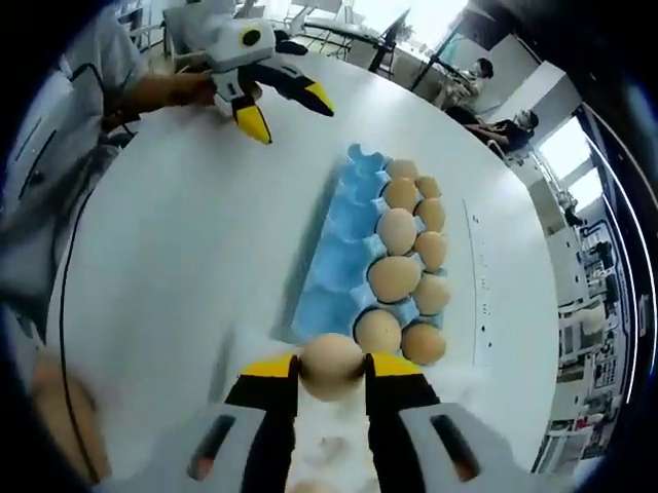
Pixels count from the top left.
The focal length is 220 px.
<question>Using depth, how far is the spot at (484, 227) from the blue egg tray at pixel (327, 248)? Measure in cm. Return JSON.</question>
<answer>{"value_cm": 35.3}</answer>
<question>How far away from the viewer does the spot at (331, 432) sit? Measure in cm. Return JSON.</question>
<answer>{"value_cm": 12.9}</answer>
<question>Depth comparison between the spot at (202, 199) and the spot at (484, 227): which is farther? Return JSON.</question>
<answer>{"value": "spot at (484, 227)"}</answer>
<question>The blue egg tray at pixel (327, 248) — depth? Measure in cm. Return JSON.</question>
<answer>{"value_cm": 18.9}</answer>
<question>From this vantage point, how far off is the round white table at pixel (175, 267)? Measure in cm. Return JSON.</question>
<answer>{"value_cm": 16.3}</answer>
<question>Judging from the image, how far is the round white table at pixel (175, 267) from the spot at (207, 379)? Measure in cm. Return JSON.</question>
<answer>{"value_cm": 10.5}</answer>
